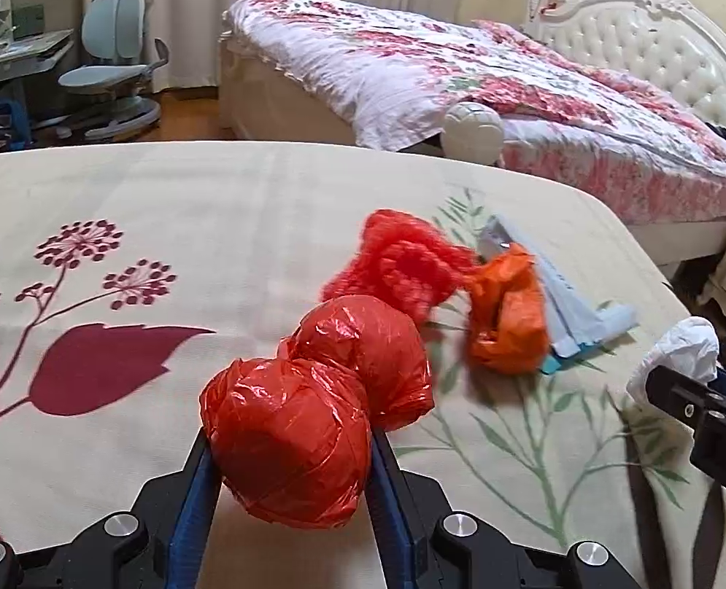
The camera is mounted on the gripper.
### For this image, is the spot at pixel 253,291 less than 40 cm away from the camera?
Yes

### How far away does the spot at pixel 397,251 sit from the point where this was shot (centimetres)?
The camera is 16.4 cm from the spot at pixel 397,251.

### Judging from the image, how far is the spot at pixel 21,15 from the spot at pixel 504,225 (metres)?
I get 2.918 m.

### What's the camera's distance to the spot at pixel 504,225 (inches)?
About 10.0 in from the camera.

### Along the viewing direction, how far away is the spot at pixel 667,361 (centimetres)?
It's 17.3 cm away.

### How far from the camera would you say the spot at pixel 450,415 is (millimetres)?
Maybe 179 mm.

